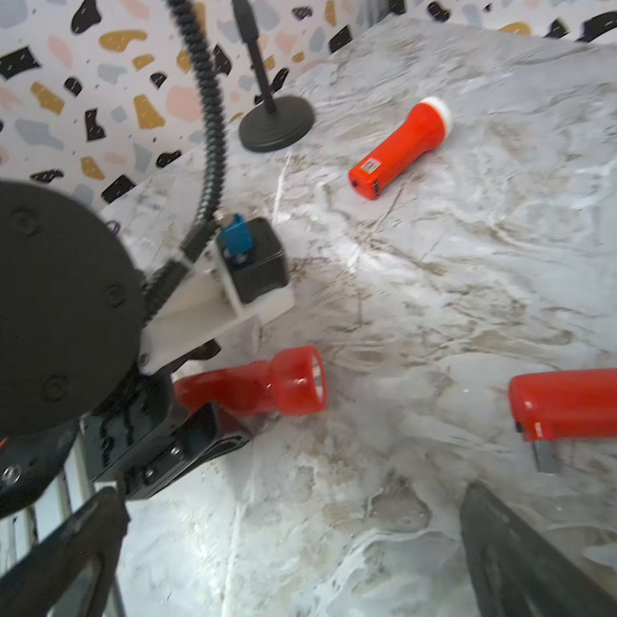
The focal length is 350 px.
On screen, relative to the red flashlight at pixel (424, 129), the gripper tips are lower.
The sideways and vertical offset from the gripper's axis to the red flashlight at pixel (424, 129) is 5 in to the right and 3 in up.
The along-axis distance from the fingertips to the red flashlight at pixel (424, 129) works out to 13 in.
